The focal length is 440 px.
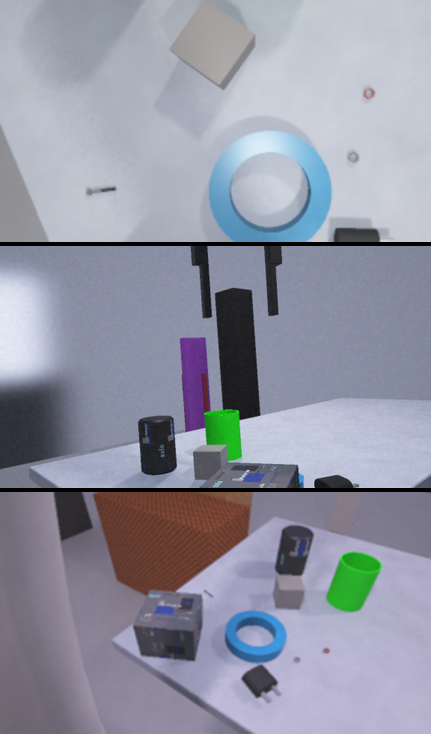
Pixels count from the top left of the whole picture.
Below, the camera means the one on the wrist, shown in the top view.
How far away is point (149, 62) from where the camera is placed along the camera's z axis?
1.436ft

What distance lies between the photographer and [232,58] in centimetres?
37.7

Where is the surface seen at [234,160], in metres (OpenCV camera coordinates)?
(0.018, 0.037, 0.404)

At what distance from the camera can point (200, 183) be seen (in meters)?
0.430

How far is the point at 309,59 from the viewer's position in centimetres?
42.3

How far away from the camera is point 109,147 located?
0.440 m

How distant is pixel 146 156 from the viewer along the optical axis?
43.6 cm

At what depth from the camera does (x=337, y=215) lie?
16.41 inches

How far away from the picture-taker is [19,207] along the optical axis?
1.335 m

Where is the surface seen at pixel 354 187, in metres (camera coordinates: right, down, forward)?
(0.137, 0.066, 0.416)
